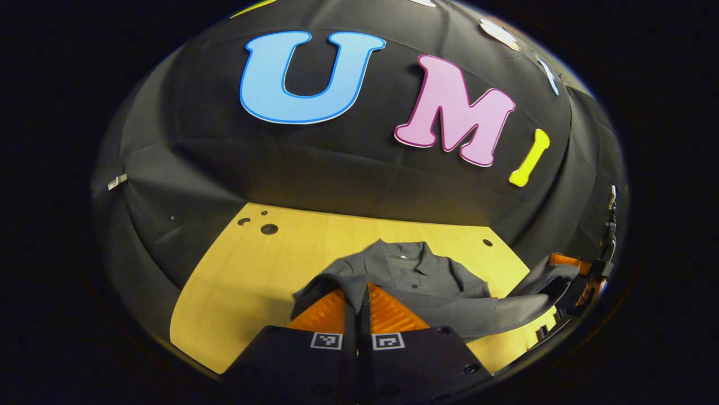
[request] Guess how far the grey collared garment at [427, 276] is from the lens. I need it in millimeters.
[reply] Somewhere near 432mm.
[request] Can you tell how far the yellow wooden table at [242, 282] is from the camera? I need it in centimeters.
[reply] The yellow wooden table at [242, 282] sits about 31.5cm away.
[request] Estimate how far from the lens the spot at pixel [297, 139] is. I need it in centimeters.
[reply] Around 40.8cm.
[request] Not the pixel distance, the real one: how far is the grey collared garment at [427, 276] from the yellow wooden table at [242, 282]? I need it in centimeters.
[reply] Around 46.8cm.
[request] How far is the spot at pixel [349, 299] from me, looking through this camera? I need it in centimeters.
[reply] About 11.1cm from the camera.
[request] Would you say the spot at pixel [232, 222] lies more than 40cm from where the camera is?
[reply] yes
